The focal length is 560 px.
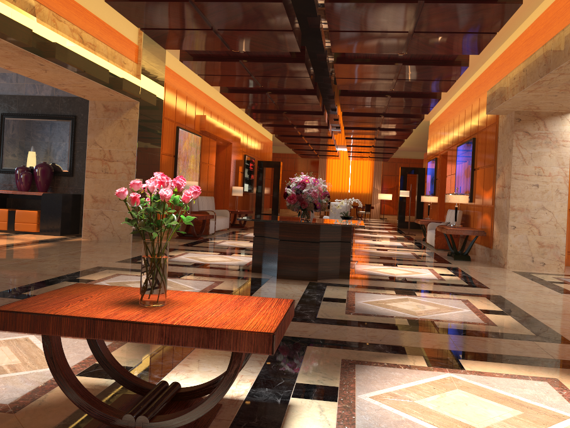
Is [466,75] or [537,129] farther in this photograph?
[466,75]

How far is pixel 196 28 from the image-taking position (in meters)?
7.53

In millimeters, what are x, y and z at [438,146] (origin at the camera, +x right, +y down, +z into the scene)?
(4984, -2194, 18040)

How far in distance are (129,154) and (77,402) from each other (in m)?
8.92

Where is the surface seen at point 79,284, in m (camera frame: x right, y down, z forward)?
(-1.07, 0.37, 2.91)

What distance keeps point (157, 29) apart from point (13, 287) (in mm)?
4024

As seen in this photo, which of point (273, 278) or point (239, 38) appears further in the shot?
point (239, 38)

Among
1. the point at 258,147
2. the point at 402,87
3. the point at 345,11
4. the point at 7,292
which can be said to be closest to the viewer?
the point at 7,292

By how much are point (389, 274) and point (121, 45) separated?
20.4 ft

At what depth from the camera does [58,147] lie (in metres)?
12.1

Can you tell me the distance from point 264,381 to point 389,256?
7897 mm

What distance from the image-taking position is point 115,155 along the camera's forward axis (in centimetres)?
1084

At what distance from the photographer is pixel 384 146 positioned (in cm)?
2250

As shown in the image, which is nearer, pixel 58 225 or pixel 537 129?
pixel 537 129

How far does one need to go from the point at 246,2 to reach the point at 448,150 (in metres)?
10.9

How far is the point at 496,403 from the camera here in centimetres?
305

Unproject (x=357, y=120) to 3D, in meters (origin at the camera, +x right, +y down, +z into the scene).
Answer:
(2.04, -2.62, 15.56)

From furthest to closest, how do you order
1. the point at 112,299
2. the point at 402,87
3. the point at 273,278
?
the point at 402,87
the point at 273,278
the point at 112,299

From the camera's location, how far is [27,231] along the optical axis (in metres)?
11.4

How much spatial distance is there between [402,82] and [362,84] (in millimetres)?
790

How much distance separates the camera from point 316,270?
7056 mm

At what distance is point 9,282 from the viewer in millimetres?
5857

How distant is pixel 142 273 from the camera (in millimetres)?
2470
